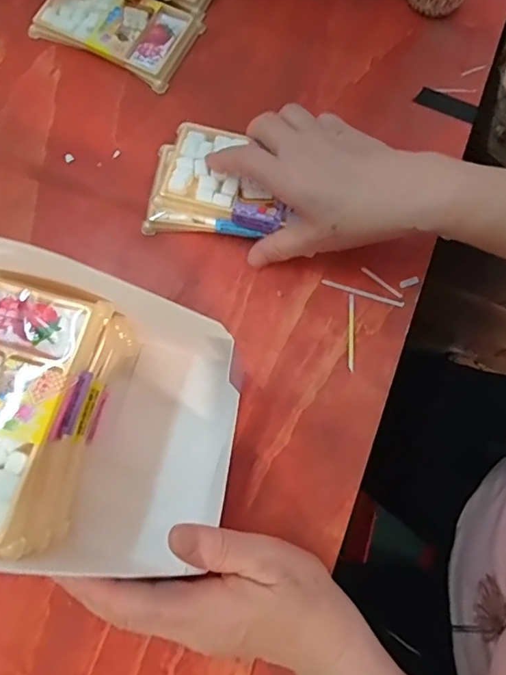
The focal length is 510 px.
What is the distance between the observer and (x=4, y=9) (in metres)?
0.450

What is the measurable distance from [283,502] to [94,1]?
452 millimetres

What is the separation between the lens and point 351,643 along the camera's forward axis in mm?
300

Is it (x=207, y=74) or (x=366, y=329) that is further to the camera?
(x=207, y=74)

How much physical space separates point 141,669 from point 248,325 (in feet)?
0.784

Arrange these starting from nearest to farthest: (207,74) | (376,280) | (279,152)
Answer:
(279,152) < (376,280) < (207,74)

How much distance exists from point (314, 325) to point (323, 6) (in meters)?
0.298

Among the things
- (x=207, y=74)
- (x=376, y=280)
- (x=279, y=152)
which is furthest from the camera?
(x=207, y=74)

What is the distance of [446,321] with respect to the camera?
0.864 m

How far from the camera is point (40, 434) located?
266mm

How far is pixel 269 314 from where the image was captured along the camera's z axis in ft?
1.295

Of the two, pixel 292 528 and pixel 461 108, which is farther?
pixel 461 108

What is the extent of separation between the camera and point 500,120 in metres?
0.482

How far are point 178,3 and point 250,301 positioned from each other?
28.0 cm

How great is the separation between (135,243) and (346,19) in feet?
0.920

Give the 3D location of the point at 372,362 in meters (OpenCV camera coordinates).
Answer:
(0.090, 0.019, 0.386)

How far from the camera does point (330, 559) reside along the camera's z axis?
35.4 cm

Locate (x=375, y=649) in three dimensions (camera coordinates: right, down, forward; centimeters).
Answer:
(7.2, 18.2, 30.8)

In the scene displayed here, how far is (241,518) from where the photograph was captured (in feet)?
1.163

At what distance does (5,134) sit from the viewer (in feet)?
1.403

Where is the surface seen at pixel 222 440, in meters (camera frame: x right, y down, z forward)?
(-0.022, 0.073, 0.370)

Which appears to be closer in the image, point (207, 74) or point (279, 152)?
point (279, 152)

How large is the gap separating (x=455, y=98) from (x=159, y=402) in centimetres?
35.7
